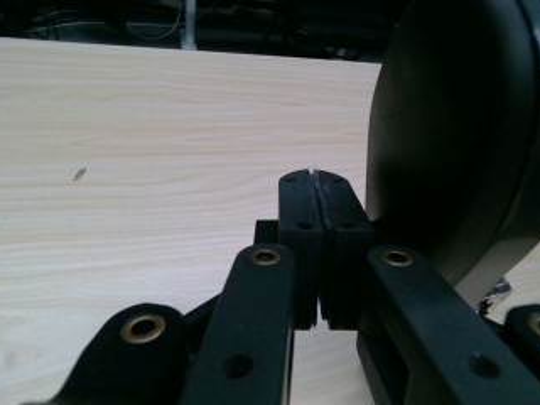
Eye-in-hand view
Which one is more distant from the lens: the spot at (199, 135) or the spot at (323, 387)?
spot at (199, 135)

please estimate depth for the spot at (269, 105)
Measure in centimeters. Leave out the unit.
42

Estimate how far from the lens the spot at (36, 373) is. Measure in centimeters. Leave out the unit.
21

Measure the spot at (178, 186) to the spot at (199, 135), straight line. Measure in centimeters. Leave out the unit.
7

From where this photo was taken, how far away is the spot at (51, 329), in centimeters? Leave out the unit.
23

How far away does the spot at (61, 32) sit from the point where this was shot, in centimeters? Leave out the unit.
155

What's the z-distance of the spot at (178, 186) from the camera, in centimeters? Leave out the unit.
32

